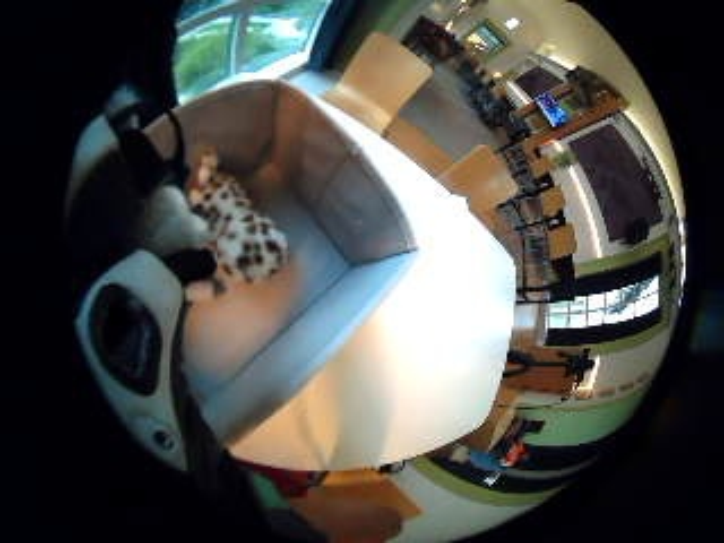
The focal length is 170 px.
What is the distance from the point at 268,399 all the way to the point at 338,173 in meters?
0.214

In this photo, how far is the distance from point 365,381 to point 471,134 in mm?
3859

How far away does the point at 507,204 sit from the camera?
7.712 ft

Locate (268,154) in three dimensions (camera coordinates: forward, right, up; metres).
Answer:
(0.213, -0.155, 0.164)

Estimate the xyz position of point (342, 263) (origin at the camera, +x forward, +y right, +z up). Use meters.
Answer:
(0.277, -0.041, -0.005)

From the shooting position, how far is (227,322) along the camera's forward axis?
17.9 cm

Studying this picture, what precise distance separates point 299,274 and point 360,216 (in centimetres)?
12.8

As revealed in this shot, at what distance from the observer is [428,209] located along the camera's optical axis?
0.401 meters

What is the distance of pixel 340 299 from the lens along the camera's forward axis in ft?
0.581

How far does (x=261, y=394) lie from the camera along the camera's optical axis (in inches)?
3.75

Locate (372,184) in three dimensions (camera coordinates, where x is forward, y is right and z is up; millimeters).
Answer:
(155, 4, 73)

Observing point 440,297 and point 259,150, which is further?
point 440,297

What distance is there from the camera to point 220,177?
172 mm

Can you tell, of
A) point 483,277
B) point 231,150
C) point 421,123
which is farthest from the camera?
point 421,123

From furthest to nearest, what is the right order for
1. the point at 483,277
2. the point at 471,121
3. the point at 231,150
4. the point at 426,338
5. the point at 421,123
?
the point at 471,121
the point at 421,123
the point at 483,277
the point at 426,338
the point at 231,150

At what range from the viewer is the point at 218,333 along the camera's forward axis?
0.553 feet

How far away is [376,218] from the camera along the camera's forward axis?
177mm

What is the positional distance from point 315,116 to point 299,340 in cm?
22.6

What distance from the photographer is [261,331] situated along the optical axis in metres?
0.199

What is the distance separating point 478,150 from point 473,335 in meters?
0.748

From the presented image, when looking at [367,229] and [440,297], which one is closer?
[367,229]

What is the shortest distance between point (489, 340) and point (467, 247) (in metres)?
0.331

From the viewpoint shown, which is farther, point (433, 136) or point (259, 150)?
point (433, 136)
